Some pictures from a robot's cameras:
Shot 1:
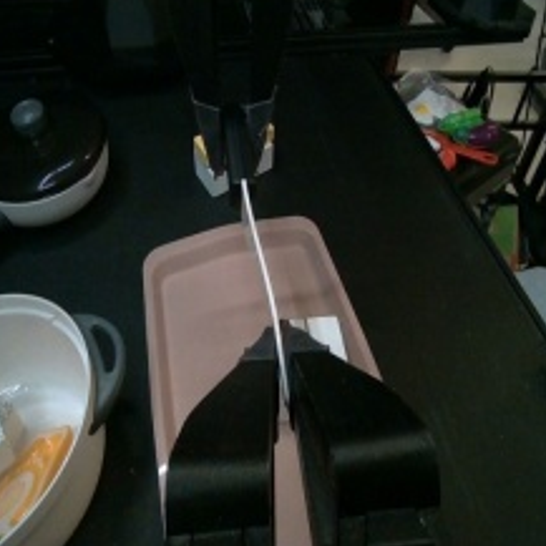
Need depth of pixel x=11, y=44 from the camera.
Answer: 51.5cm
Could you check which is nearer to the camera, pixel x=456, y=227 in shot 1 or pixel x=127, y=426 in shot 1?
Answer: Pixel x=127, y=426 in shot 1
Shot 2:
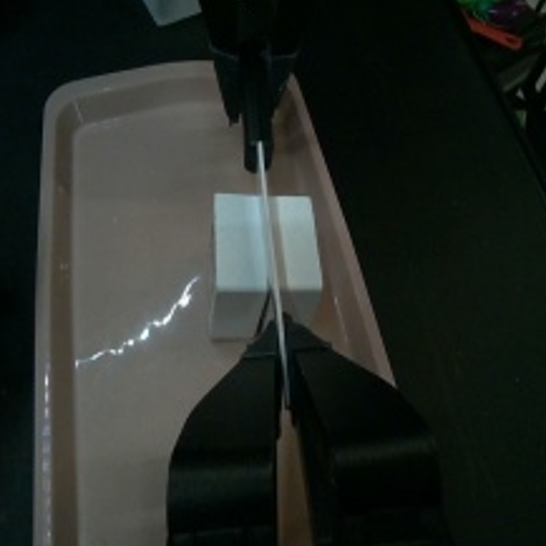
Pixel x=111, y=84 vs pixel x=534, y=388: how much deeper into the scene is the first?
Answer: 3.2cm
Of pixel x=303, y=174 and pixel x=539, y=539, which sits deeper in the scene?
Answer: Pixel x=303, y=174
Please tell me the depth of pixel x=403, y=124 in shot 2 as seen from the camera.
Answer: 26.7cm
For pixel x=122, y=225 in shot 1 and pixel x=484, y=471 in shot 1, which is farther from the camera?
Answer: Pixel x=122, y=225 in shot 1
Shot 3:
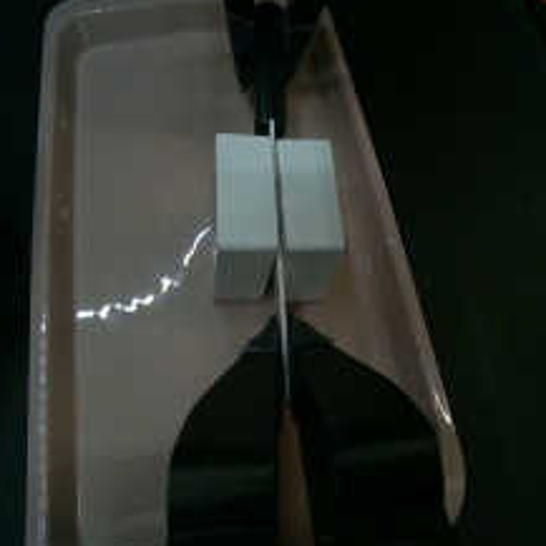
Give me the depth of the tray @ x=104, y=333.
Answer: 15.2cm
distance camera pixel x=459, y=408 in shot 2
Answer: 19.3cm
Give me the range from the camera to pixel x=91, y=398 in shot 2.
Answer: 17.1cm
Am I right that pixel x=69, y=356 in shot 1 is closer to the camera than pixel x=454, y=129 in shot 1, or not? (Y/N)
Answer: Y
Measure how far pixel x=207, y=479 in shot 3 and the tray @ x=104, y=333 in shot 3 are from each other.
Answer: 9.8cm
